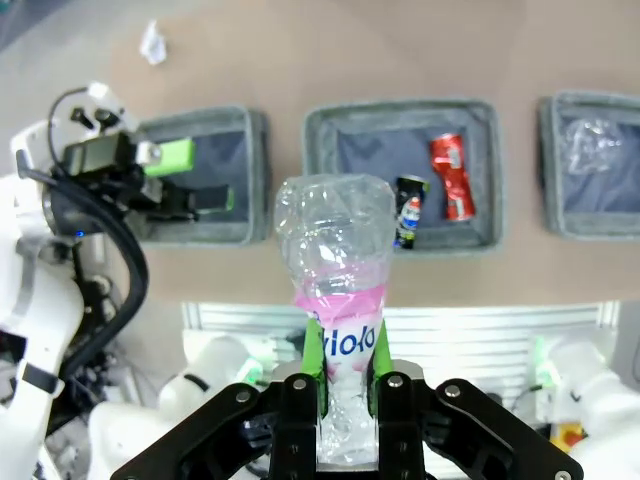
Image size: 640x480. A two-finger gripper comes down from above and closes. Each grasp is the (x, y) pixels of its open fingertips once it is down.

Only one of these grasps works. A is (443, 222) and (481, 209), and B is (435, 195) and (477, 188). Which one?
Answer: B

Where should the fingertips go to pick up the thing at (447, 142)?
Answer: [[433, 182], [470, 174]]

